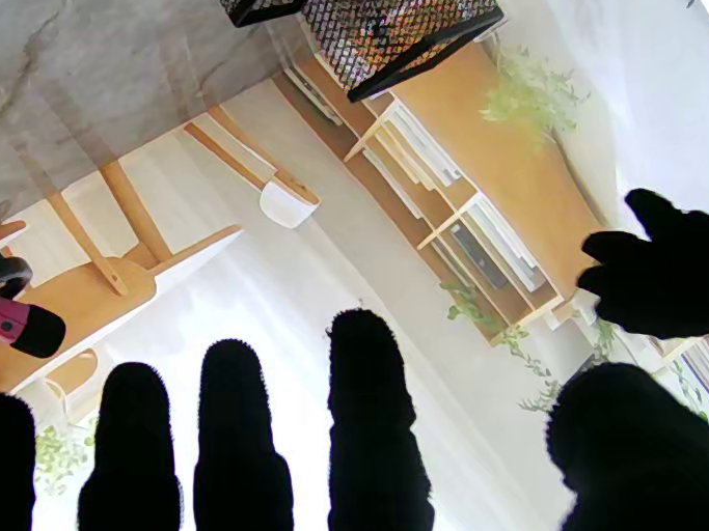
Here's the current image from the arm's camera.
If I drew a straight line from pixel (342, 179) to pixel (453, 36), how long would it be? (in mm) Around 258 mm, point to point.
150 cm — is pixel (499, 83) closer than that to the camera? Yes.
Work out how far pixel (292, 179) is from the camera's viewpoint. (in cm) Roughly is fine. Depth: 54 cm.
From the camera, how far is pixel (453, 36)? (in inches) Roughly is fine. Close to 12 in.
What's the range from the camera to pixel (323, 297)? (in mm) About 502 mm from the camera.
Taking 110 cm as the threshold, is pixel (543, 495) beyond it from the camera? No.
